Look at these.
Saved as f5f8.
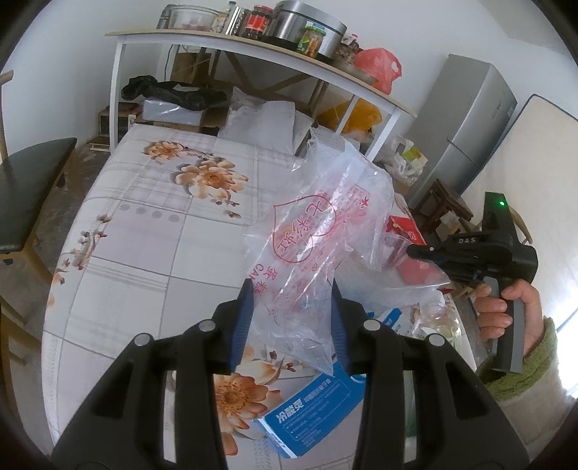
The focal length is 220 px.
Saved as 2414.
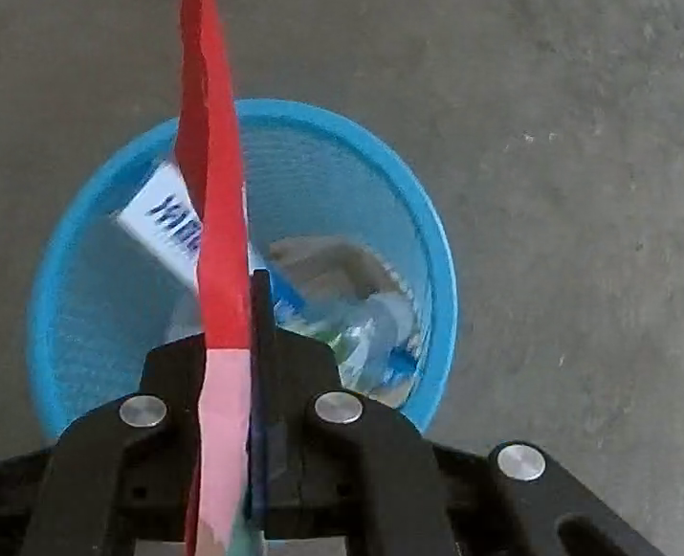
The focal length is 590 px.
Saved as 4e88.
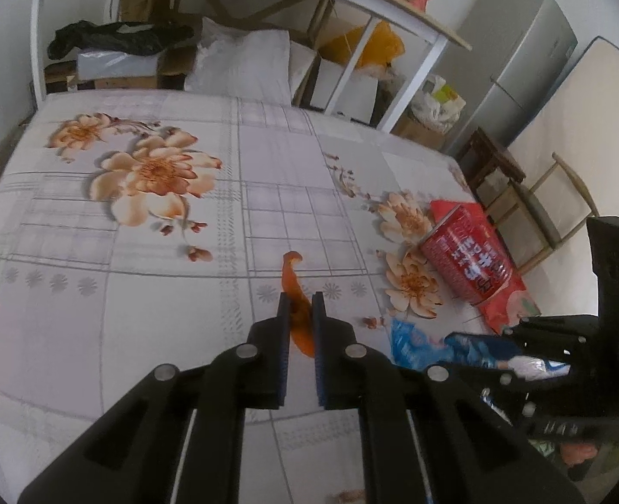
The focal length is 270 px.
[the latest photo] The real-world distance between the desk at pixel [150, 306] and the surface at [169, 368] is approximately 3 inches.
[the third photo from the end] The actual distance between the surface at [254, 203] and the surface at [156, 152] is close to 9 inches.
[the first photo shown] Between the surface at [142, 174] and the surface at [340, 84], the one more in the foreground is the surface at [142, 174].
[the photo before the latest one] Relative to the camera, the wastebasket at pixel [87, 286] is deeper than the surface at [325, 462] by 10 inches.
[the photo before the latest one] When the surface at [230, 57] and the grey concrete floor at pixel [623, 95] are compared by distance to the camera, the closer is the grey concrete floor at pixel [623, 95].
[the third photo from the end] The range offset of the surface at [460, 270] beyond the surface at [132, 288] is 2 inches.
